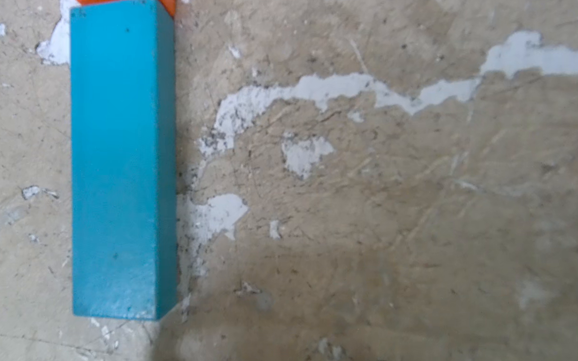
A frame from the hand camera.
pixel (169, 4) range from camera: 10.2 cm.
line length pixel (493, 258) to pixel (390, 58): 6.2 cm.
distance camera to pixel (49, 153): 10.6 cm.
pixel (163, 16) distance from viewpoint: 9.7 cm.
